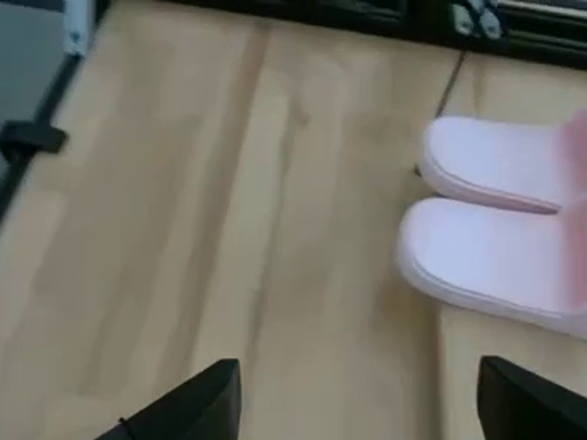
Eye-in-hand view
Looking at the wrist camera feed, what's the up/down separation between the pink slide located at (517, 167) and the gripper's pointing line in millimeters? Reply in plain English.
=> Moving 2 mm up aligns it.
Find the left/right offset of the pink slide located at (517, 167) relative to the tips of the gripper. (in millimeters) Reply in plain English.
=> About 160 mm right.
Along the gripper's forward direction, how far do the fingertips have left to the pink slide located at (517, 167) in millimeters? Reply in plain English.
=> It's 332 mm.
